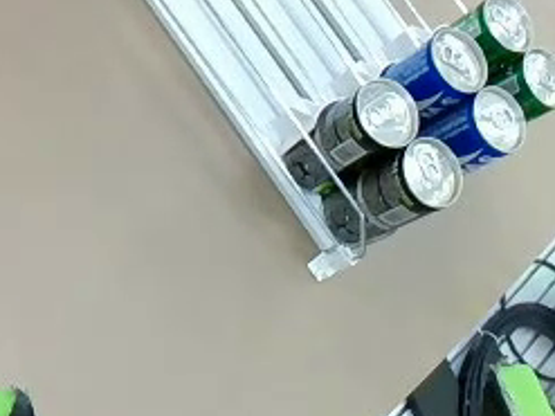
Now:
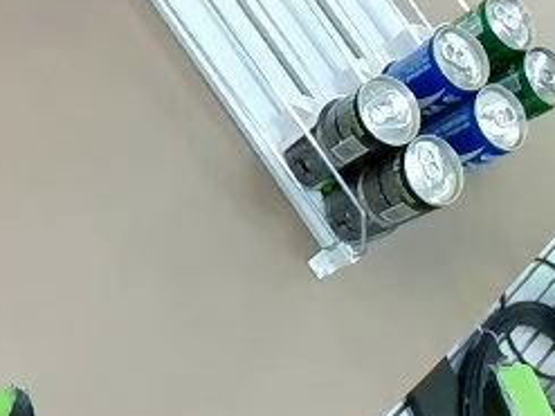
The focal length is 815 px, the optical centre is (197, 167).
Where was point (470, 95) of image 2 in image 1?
[469, 97]
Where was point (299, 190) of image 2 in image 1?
[298, 193]
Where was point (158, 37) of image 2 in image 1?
[157, 40]
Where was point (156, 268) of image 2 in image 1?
[155, 272]
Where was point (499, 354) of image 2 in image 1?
[499, 355]
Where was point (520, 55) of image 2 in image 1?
[518, 56]
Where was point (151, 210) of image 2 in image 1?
[150, 213]
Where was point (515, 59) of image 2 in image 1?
[514, 61]
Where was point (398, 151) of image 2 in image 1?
[397, 154]
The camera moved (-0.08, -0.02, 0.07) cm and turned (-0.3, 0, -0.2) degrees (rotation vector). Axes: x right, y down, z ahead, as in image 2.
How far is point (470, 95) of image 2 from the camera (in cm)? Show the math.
Match in image 1: (469, 97)
Lens distortion: too large to triangulate
Depth ≈ 57.6 cm
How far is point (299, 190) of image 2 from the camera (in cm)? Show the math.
Match in image 1: (298, 193)
Lens distortion: small
Without the rotation = (298, 193) rotated by (0.3, 0, 0.2) degrees = (298, 189)
Shift in x = 298 − 299 = -1 px, too small to triangulate
Depth ≈ 64.7 cm
